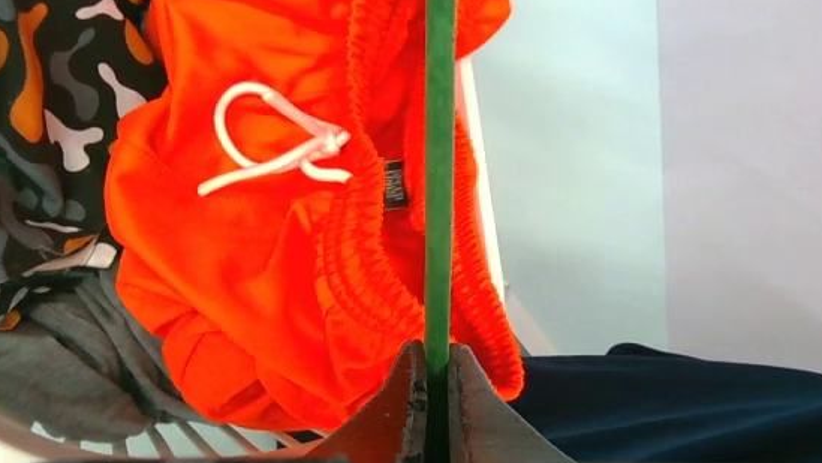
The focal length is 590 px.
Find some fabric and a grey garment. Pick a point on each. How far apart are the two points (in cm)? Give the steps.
Fabric: at (279, 282), depth ≈ 29.0 cm
Grey garment: at (80, 372), depth ≈ 27.7 cm
Difference across the image ≈ 10.2 cm
Depth difference = 29.0 - 27.7 = 1.3 cm
Straight-line distance = √(difference across the image² + depth difference²) = √(10.2² + 1.3²) = 10.3 cm
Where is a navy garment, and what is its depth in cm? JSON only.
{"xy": [635, 403], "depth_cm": 30.0}
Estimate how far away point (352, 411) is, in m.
0.313
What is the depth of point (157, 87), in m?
0.314
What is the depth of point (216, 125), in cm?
31.3
